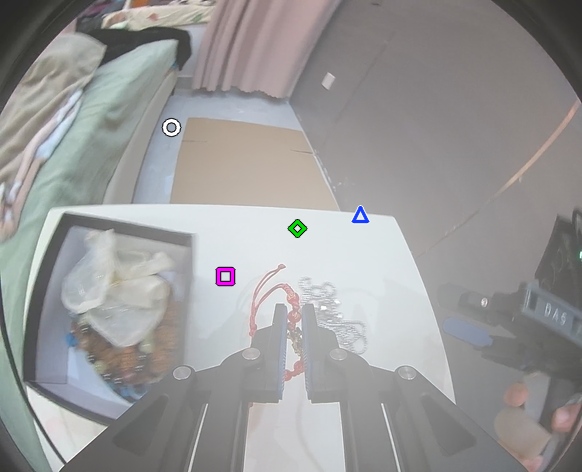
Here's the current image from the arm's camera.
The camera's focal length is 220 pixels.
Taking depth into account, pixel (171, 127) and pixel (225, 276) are 108.5 centimeters apart.
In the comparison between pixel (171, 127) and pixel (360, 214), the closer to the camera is pixel (360, 214).
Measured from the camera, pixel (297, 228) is 22.5 centimeters away.
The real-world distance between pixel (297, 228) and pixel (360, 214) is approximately 9.7 centimeters.
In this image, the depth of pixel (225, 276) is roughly 17.5 centimeters.
